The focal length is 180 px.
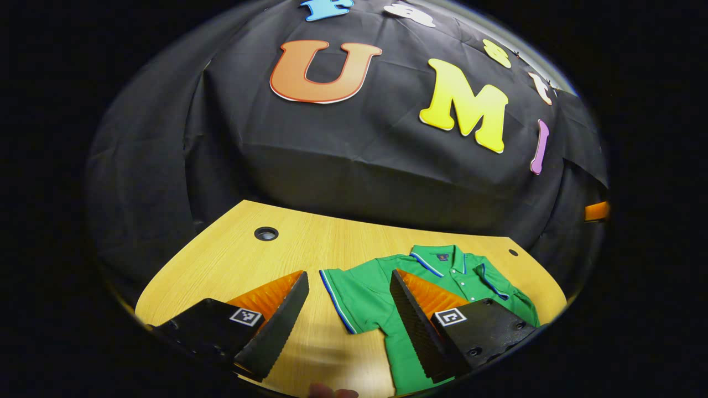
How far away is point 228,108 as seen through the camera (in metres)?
0.33

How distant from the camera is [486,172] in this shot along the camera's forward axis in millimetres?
445

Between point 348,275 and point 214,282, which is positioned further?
point 348,275

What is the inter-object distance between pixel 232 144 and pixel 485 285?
754mm

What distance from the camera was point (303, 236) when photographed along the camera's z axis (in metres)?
0.37

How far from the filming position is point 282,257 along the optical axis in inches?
11.14

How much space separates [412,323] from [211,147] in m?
0.60

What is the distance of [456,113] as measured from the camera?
387 mm

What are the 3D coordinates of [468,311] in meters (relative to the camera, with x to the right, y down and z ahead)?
(0.061, 0.065, 0.060)

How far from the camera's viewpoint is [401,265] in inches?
13.22

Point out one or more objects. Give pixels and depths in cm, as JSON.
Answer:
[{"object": "green polo shirt", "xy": [376, 287], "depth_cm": 26.3}, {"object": "wooden table", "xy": [232, 254], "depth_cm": 24.1}]

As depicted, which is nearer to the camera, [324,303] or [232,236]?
[324,303]

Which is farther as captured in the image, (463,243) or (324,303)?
(463,243)

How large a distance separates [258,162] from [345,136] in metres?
0.25

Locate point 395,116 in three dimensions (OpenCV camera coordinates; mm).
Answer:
(112, -256, 403)

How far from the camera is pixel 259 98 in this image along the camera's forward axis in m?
0.35

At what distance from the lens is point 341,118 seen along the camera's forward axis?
40.3cm

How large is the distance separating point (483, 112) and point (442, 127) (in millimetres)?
187
